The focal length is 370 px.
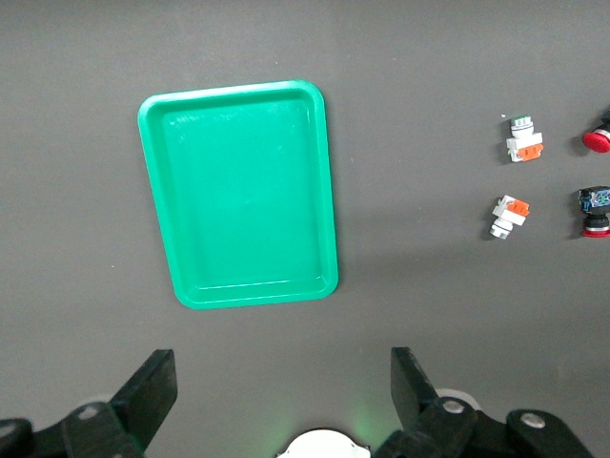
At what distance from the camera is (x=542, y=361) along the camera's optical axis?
26.20 inches

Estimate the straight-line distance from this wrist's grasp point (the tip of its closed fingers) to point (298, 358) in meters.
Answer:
0.53

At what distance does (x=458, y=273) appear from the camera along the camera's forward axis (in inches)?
24.27

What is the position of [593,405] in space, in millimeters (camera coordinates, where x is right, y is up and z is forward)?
(539, -324, 693)

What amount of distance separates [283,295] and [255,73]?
13.31 inches

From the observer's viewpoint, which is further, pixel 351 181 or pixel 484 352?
pixel 484 352

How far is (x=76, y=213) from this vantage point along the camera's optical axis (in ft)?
1.92

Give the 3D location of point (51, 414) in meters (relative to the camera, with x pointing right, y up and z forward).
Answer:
(-0.488, -0.346, 0.699)

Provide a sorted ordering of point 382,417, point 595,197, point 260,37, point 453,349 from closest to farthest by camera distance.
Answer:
point 260,37
point 595,197
point 453,349
point 382,417

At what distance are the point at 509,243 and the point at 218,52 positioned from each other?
53.8cm

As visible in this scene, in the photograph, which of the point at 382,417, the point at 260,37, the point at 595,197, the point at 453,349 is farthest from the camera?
the point at 382,417

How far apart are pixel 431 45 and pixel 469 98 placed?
0.310 ft

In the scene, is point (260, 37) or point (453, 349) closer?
point (260, 37)

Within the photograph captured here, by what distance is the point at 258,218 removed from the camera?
588 millimetres

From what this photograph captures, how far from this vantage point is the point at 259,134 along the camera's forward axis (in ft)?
1.81

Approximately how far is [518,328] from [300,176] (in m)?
0.47

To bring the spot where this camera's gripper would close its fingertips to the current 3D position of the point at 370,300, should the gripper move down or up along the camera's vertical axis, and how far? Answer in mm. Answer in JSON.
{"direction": "down", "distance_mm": 52}

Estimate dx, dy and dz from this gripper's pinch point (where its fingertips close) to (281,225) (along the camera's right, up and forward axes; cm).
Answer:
(-3.2, 7.4, 42.7)

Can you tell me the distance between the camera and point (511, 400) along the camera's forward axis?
69.0 centimetres

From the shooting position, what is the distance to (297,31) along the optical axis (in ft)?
1.68

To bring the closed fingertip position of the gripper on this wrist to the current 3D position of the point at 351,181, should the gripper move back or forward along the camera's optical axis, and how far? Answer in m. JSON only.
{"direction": "forward", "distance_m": 0.407}

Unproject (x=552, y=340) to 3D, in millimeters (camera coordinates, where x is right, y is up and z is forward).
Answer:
(436, -191, 653)

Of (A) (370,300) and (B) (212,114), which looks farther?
(A) (370,300)

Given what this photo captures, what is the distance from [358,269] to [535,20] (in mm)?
436

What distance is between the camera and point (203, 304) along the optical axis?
0.60 m

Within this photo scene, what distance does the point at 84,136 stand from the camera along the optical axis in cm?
55.2

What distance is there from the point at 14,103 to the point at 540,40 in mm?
763
